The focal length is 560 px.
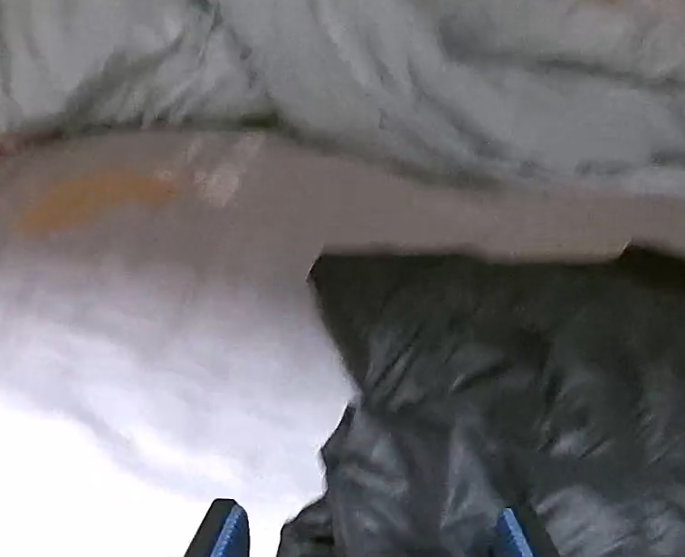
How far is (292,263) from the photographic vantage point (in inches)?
14.03

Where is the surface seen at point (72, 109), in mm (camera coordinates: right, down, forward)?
(-280, -187, 520)

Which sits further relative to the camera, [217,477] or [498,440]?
[217,477]

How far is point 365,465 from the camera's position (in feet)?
0.466

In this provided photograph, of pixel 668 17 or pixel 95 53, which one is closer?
pixel 95 53

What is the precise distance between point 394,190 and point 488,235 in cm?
10.0

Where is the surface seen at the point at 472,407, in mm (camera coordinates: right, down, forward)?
(43, 42, 178)

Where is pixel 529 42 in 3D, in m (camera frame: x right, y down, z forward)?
(0.207, -0.277, 0.574)

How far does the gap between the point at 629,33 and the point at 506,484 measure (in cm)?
61.5

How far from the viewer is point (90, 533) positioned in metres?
0.161

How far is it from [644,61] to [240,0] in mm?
453

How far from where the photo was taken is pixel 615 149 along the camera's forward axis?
1.882ft

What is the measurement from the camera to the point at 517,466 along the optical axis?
0.145 m

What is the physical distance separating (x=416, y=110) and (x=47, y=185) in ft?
1.101

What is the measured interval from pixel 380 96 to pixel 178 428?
0.380 m

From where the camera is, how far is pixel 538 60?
581 millimetres

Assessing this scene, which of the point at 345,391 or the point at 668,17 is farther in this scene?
the point at 668,17

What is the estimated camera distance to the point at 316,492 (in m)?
0.195

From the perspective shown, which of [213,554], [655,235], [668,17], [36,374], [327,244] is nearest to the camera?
[213,554]

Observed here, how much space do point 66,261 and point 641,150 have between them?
605mm

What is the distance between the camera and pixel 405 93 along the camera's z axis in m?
0.495

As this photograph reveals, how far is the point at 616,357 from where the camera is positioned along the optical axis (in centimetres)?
21.7

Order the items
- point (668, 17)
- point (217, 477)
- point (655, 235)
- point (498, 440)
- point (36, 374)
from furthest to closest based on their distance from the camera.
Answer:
point (668, 17) > point (655, 235) > point (36, 374) > point (217, 477) > point (498, 440)
